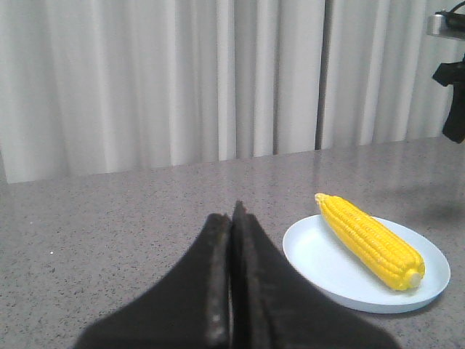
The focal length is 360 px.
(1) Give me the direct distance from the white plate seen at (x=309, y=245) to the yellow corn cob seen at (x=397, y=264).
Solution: approx. 116 millimeters
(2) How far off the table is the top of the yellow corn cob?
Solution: approx. 49 millimeters
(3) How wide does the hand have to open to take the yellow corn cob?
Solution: approx. 48 millimeters
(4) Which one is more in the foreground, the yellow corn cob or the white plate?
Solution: the yellow corn cob
